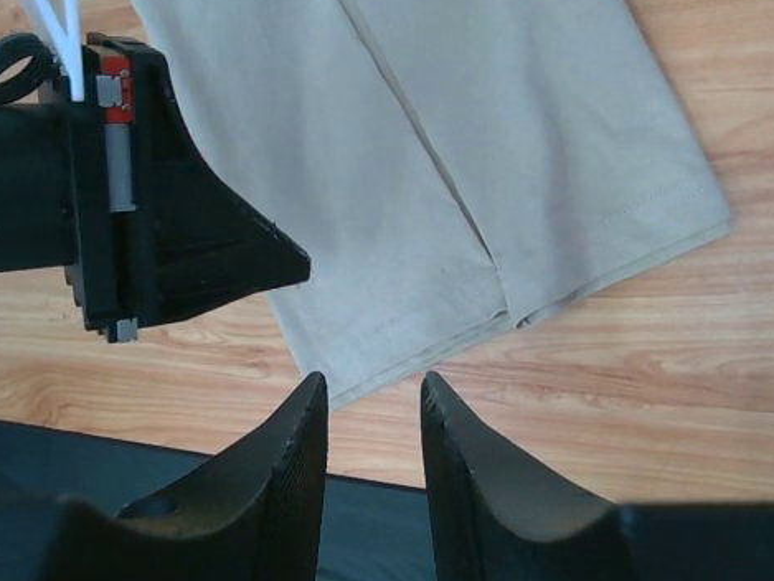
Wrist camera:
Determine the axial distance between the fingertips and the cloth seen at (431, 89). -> 19.9 cm
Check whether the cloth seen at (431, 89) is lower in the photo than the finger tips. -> No
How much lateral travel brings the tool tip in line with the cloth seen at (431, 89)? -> Right: 2.6 cm
